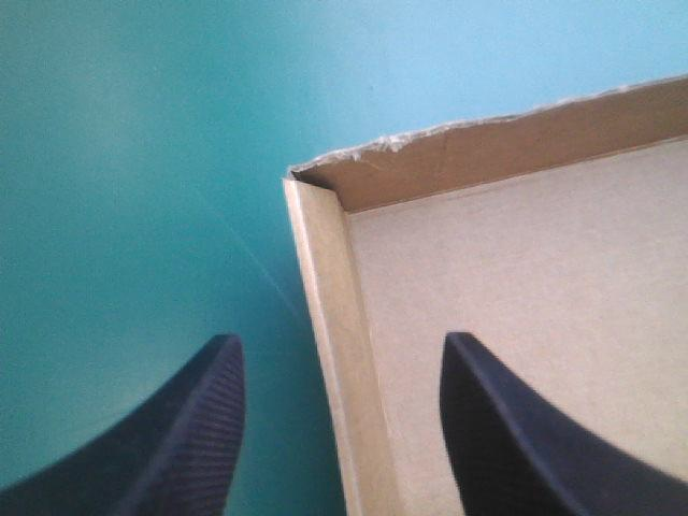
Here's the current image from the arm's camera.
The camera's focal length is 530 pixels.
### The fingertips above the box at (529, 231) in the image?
no

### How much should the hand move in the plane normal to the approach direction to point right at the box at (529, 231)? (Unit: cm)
right: 9.4 centimeters, then down: 2.2 centimeters

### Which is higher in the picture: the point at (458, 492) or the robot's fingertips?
the robot's fingertips

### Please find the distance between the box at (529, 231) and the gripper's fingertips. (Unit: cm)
17.6 centimeters

